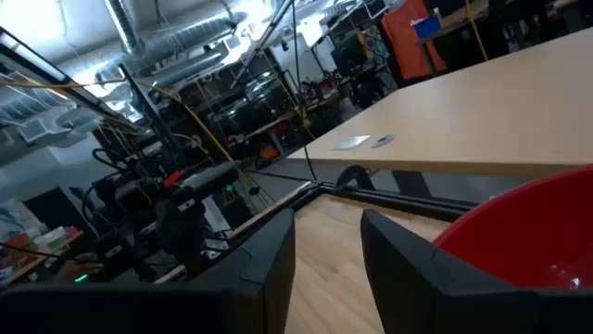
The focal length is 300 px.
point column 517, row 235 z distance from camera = 237 mm
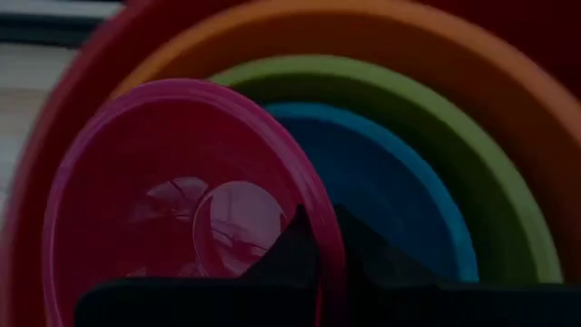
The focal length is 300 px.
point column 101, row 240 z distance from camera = 122 mm
